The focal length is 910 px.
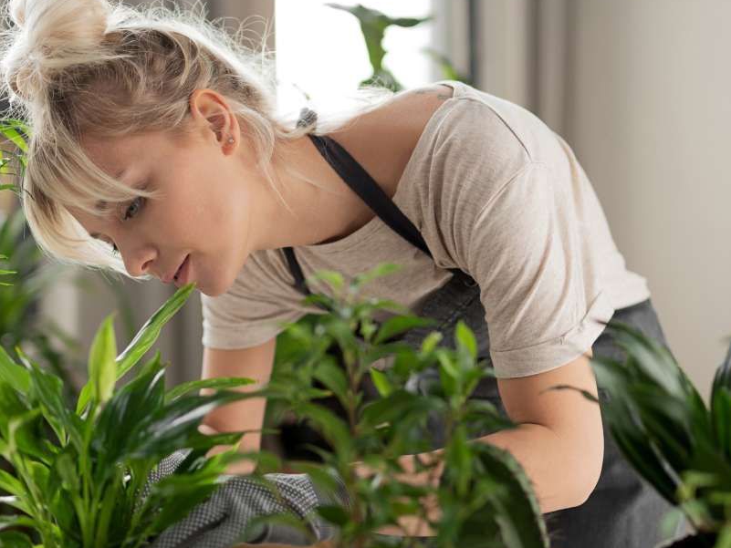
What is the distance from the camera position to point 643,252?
2.93 meters

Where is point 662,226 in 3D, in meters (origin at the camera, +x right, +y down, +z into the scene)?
(0.94, -0.15, 2.88)

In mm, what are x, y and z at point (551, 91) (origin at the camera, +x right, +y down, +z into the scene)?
(622, -609, 3021)

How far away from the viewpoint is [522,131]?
105 centimetres

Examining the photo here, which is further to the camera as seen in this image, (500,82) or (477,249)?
(500,82)

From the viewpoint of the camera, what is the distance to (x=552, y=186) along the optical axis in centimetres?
104

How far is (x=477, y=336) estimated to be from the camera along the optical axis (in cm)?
125

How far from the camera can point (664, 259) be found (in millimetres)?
2879

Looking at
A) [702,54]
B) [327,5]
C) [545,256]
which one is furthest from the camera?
[702,54]

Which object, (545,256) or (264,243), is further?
(264,243)

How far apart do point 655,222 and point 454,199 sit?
2046 mm

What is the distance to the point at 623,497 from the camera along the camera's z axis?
1207 mm

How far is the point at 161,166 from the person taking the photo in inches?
40.1

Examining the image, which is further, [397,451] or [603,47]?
[603,47]

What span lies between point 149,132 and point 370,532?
0.67 metres

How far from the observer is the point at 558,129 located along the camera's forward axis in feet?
10.0

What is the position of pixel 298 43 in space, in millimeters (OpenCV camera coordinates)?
(-187, -649, 2548)

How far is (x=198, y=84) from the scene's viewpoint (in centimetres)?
109

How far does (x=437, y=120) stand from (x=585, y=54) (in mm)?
2153

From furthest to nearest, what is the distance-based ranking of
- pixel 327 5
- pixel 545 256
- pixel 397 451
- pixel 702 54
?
pixel 702 54 > pixel 327 5 > pixel 545 256 > pixel 397 451

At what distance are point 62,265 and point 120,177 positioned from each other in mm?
1027

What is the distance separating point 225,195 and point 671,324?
2147 mm

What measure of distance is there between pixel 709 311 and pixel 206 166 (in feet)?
6.95
